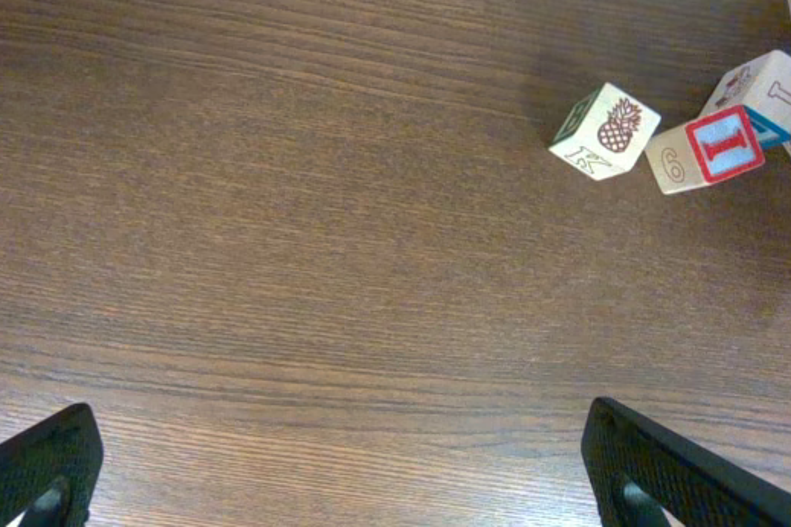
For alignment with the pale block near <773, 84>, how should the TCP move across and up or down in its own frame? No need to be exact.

right by 197 mm, up by 43 mm

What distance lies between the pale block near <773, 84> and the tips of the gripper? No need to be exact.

262 mm

